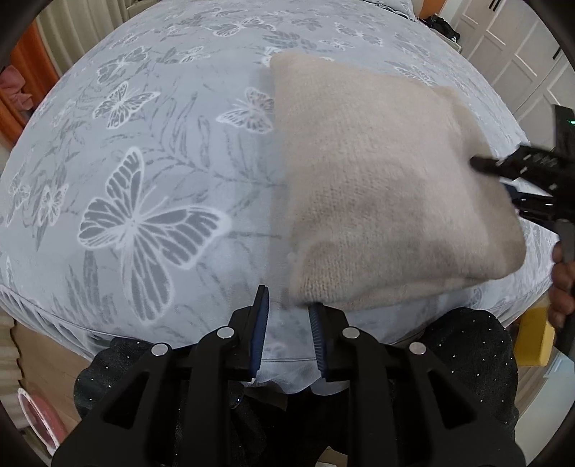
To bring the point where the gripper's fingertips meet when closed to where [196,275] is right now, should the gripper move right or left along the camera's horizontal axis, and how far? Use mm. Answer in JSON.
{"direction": "left", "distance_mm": 65}

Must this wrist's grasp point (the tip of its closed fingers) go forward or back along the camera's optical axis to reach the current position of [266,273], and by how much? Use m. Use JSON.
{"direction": "forward", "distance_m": 0.025}

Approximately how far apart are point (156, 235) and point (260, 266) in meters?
0.088

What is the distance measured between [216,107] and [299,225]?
0.569 ft

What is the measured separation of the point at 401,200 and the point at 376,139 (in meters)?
0.046

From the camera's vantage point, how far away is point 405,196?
0.391 ft

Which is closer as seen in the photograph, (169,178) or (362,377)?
(362,377)

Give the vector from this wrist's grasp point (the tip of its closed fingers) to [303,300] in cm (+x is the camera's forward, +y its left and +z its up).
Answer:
(-1.8, -0.9, 0.0)

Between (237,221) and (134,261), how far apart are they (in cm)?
9.1

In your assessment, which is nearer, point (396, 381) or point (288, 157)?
point (396, 381)

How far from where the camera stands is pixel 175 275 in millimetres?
146

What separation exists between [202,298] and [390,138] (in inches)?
6.87

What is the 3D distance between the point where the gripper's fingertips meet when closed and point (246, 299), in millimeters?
35

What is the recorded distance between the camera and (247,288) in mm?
151

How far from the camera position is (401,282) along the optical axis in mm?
123

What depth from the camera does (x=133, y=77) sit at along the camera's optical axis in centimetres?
21.8

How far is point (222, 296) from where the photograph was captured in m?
0.147

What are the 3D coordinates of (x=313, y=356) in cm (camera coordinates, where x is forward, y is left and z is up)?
(15.3, -2.1, -9.6)

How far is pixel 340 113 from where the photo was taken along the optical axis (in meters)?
0.140

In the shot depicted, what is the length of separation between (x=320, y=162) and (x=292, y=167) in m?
0.022

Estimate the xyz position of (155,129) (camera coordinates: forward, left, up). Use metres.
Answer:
(0.187, 0.140, 0.111)

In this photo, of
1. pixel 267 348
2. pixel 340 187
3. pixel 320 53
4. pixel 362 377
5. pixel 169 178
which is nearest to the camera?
pixel 362 377

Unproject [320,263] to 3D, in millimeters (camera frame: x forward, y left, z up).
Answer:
(114, -18, -16)

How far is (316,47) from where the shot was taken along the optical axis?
28.3 cm

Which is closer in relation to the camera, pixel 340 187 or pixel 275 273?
pixel 340 187

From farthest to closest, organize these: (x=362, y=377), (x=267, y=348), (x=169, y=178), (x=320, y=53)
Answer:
(x=320, y=53), (x=169, y=178), (x=267, y=348), (x=362, y=377)

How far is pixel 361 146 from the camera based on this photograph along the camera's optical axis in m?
0.128
